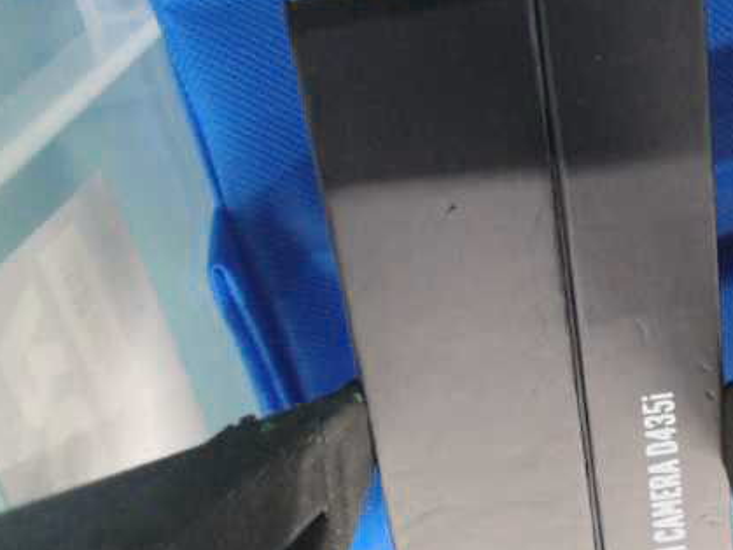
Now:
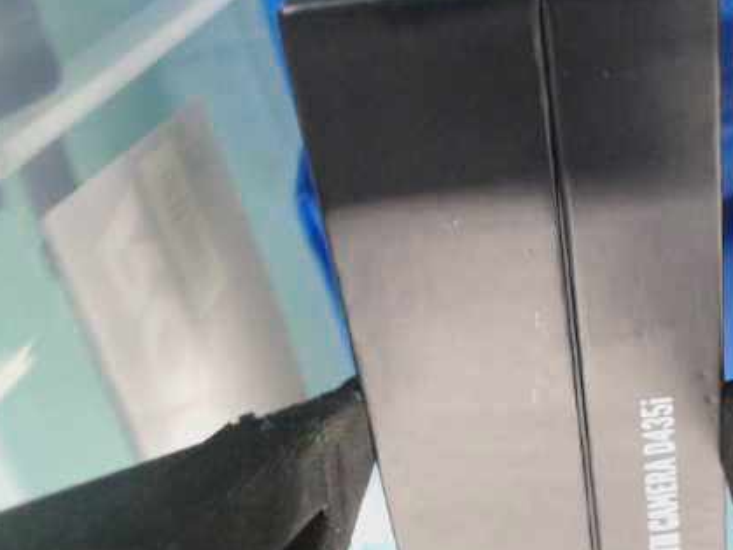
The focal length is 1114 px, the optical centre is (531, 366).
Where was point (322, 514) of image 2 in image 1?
on the gripper
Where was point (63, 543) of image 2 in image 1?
on the gripper
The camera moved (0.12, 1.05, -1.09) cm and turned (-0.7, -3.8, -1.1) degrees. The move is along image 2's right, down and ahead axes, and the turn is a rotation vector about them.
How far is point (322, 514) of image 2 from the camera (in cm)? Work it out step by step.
In image 1: it moves with the camera, so can't triangulate
Depth ≈ 14.2 cm
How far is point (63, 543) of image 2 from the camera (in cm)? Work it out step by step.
In image 1: it moves with the camera, so can't triangulate
Depth ≈ 9.8 cm
